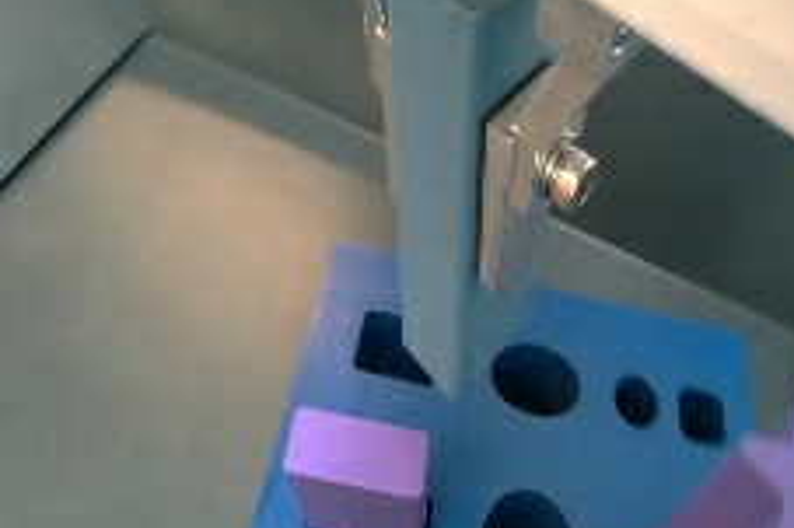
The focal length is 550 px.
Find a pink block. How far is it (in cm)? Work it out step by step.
Pixel: (351, 477)
Endpoints: (283, 465), (423, 495)
Size in the image = √((423 − 283)² + (495 − 465)²) = 143 px
Real size ≈ 5.3 cm
Depth = focal length × real size ÷ size in the image = 550 × 5.3 ÷ 143 = 20.4 cm
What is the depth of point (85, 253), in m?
0.37
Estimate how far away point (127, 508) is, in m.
0.30
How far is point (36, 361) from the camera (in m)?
0.33
